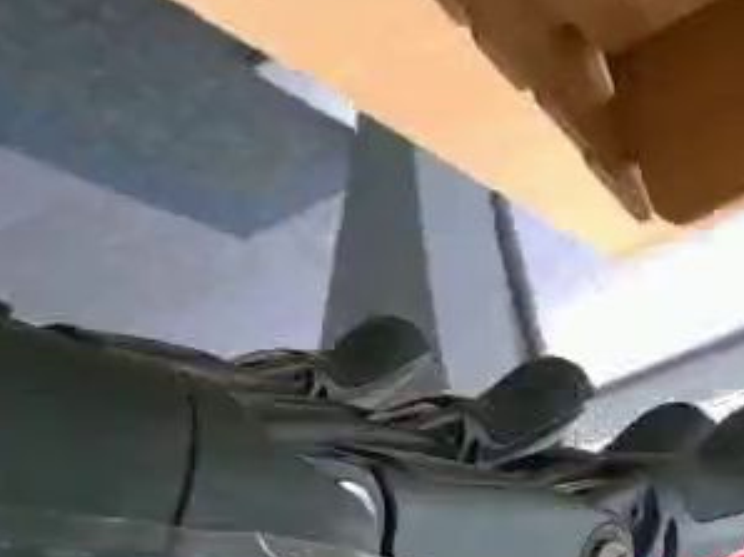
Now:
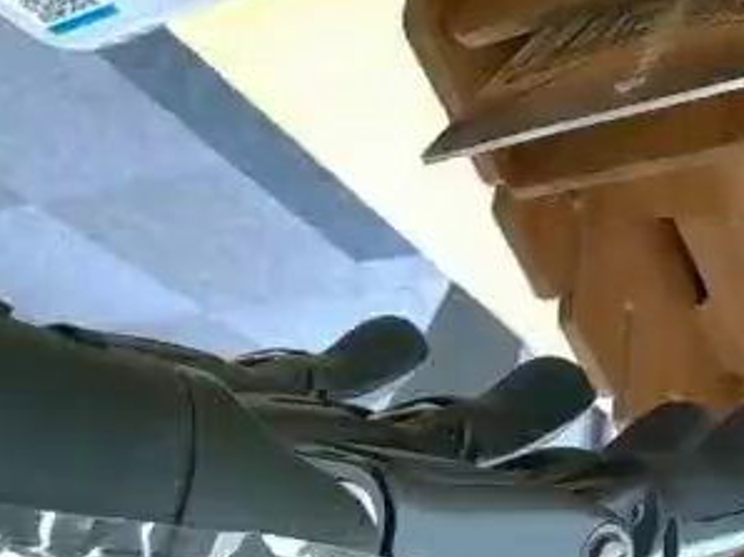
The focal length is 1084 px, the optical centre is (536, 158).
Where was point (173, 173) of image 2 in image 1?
[40, 223]
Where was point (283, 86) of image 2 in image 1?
out of view
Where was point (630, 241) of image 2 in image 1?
out of view
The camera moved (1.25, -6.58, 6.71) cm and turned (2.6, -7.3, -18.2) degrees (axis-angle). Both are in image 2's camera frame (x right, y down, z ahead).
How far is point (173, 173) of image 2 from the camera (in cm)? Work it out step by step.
Same point in image 1: (40, 223)
Lens distortion: small
Without the rotation = (40, 223) rotated by (-2.6, 7.3, 18.2) degrees = (193, 138)
Disparity in y = 138 - 173 = -35 px
Pixels from centre = 138 - 158 = -20 px
Depth = (focal length · move down - pixels from centre · move ahead) / disparity = (1084 · (-6.58) - (-20) · 6.71) / (-35) = (-7132.72 - (-134.2)) / (-35) = -6998.52 / (-35) = 200.0 cm
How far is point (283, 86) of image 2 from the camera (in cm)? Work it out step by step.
Same point in image 1: out of view, so can't triangulate
Estimated depth ≈ 31.0 cm
